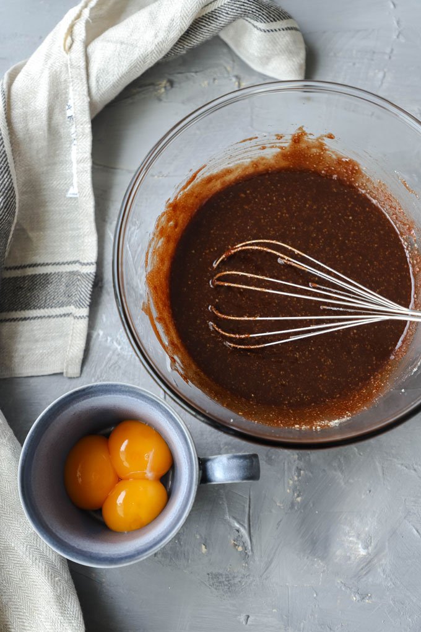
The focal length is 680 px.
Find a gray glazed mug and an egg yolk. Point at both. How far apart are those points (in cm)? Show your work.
Gray glazed mug: at (90, 525), depth ≈ 38.1 cm
Egg yolk: at (90, 472), depth ≈ 37.8 cm
Gap across the image ≈ 3.1 cm
Depth gap = 38.1 - 37.8 = 0.3 cm
Straight-line distance = sqrt(gap across the image^2 + depth gap^2) = sqrt(3.1^2 + 0.3^2) = 3.1 cm
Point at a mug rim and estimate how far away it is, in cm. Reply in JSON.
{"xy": [60, 541], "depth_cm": 35.5}
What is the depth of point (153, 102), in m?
0.43
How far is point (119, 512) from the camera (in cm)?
37.2
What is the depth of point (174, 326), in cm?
39.4
